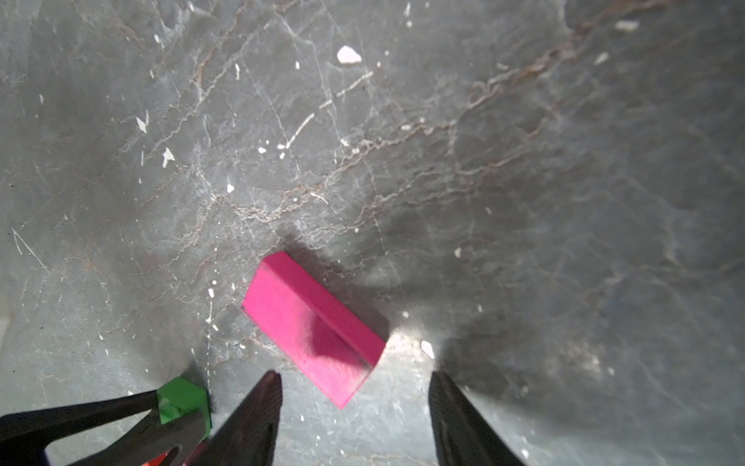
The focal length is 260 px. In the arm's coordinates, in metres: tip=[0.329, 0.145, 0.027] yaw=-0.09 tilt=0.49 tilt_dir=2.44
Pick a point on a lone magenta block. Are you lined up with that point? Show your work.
Lone magenta block: pixel (314, 327)
Where the gripper would land: (362, 379)
Gap right in the picture ~ -0.020 m
Gap up in the picture ~ 0.015 m
Picture right, in the arm's axes = (cos(yaw), sin(yaw)) = (cos(-0.09), sin(-0.09)) = (0.996, -0.090)
Picture up, in the arm's axes = (-sin(yaw), cos(yaw)) = (0.090, 0.996)
Move = gap right * picture right + gap up * picture up = -0.020 * (0.996, -0.090) + 0.015 * (0.090, 0.996) = (-0.019, 0.017) m
Target = tip + move = (0.329, 0.145) + (-0.019, 0.017) = (0.310, 0.162) m
Distance to move = sqrt((-0.019)**2 + 0.017**2) = 0.025 m
Lined up (within 0.02 m)? 0.025 >= 0.02, so no
